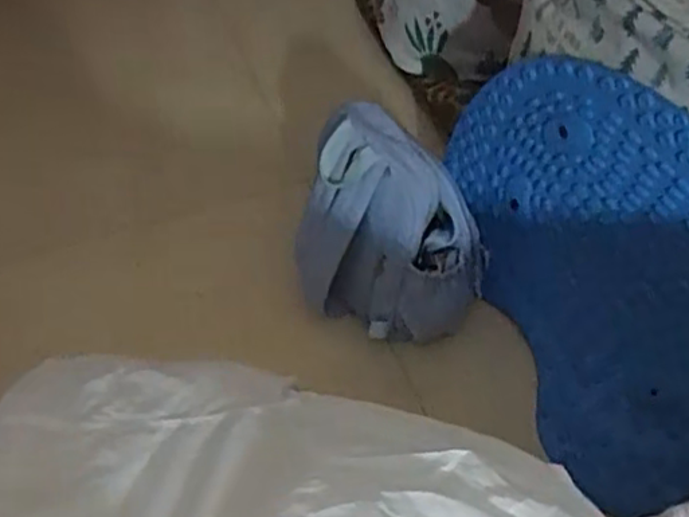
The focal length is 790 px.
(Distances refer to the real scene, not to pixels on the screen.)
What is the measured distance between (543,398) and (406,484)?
682 mm

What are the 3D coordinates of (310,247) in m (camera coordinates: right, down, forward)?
(-0.047, -0.016, 1.156)

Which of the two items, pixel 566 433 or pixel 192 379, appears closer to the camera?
pixel 192 379

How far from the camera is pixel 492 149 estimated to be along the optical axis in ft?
3.921

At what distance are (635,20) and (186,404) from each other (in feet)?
2.236

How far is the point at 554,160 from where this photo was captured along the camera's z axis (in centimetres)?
109.5

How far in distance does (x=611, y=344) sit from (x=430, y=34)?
0.751 meters

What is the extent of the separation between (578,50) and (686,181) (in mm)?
231

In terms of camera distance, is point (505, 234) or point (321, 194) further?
point (505, 234)

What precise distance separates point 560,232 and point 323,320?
1.239 feet

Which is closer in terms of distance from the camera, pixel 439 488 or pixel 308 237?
pixel 439 488

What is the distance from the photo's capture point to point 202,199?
5.633ft

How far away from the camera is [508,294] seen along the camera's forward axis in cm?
120.5

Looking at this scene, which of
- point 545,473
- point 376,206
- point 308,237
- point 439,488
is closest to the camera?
point 439,488

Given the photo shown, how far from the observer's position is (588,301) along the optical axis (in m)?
1.088

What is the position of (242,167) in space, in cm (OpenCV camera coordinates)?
(-19.8, -18.0, 156.3)

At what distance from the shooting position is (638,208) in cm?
98.7

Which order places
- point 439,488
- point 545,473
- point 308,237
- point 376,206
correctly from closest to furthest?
point 439,488 → point 545,473 → point 376,206 → point 308,237

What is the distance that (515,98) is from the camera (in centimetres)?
111.2

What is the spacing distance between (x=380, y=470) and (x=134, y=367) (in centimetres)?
20.1

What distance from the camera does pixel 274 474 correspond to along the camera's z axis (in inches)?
19.62

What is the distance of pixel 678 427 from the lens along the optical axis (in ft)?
3.231

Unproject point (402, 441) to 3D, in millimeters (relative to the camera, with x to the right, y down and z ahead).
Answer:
(39, 122, 536)
